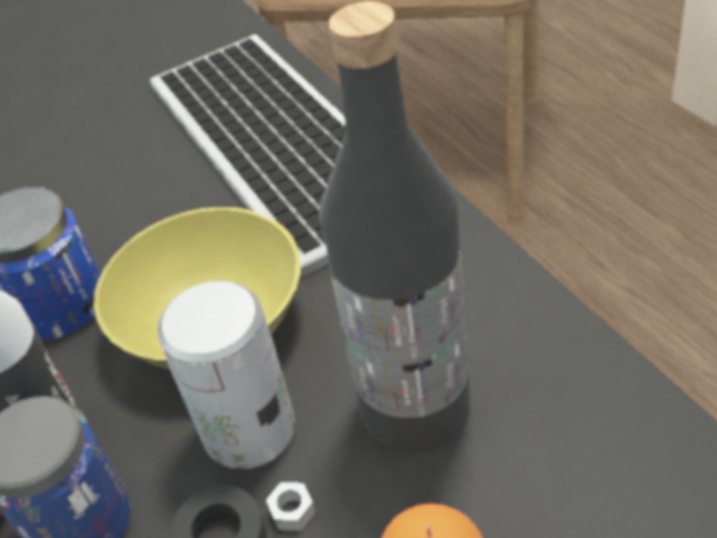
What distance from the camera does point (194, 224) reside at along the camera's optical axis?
0.73 m

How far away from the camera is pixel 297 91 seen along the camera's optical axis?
2.916 ft

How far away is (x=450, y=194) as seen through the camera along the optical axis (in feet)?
1.59

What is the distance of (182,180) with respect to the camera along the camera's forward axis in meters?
0.84

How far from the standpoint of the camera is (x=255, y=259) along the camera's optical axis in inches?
28.39

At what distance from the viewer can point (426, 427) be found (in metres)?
0.58

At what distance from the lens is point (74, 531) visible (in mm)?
536

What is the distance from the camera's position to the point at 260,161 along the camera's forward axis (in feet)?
2.69

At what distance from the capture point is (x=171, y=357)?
528 millimetres

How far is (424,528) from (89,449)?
8.00 inches

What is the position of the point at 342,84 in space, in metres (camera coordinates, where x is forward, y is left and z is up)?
(0.430, 0.008, 0.089)

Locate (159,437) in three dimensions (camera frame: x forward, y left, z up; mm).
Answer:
(632, 142, -120)

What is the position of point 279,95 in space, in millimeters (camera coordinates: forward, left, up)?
(888, 79, 174)
